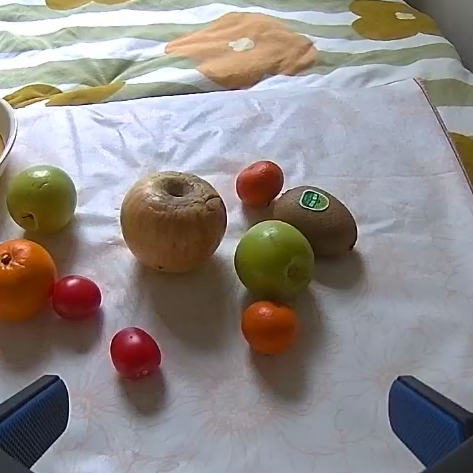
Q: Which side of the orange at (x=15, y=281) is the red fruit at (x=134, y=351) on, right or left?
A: right
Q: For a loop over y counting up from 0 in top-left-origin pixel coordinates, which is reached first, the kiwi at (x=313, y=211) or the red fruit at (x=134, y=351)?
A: the kiwi
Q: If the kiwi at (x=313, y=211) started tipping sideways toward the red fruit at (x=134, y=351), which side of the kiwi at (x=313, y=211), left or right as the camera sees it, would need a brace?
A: left
